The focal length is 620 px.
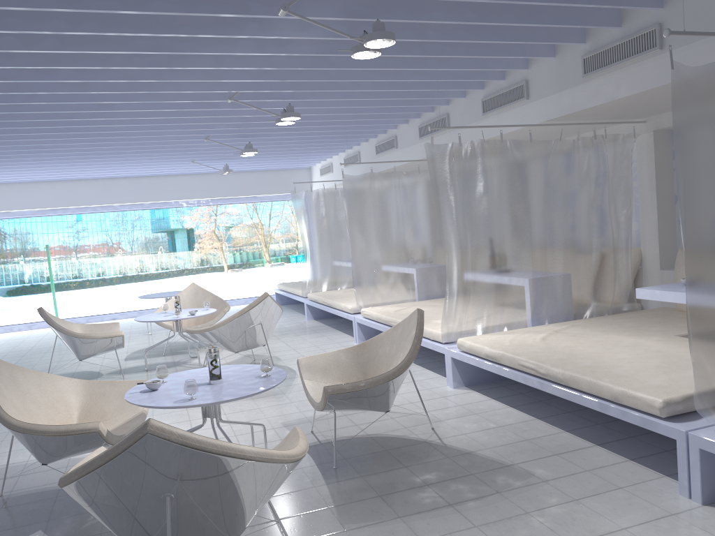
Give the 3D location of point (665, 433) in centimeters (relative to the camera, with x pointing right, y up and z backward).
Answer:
(137, -74, -275)

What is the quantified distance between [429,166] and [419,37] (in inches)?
38.3

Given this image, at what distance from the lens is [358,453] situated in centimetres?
352

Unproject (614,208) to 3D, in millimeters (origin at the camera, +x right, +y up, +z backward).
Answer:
(2182, 508, -5266)

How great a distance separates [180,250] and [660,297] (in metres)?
10.5

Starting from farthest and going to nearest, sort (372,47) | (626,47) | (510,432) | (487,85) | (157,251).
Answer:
(157,251)
(487,85)
(626,47)
(510,432)
(372,47)

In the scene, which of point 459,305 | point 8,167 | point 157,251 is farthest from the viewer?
point 157,251

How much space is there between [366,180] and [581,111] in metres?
2.70

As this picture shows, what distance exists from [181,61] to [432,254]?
12.4ft

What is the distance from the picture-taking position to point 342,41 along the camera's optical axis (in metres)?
4.20

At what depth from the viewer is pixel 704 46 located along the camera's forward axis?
3536mm

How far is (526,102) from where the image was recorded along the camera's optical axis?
5171 millimetres

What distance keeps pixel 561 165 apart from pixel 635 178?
114 centimetres

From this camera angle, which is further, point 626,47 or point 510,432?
point 626,47

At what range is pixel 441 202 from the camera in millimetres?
4711

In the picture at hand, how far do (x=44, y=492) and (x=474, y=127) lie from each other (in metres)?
3.72

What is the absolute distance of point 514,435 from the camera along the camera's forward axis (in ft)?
11.8

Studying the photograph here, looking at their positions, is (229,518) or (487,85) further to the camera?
(487,85)

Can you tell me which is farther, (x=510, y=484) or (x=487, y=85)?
(x=487, y=85)

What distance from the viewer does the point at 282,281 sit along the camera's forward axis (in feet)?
44.1

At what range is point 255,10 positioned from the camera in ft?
10.9

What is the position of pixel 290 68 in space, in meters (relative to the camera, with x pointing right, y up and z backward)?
(-0.48, 1.44, -4.45)

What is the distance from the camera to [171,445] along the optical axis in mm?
1877
